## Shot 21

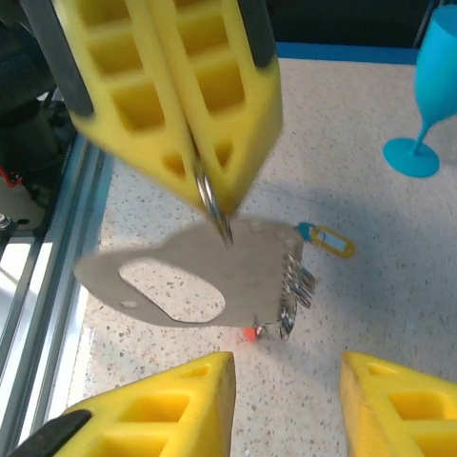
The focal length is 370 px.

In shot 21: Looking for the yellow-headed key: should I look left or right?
right
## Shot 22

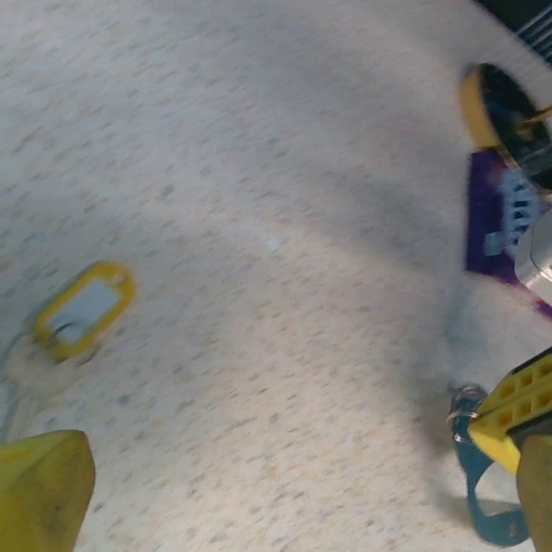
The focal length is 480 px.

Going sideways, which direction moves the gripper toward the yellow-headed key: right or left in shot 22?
left
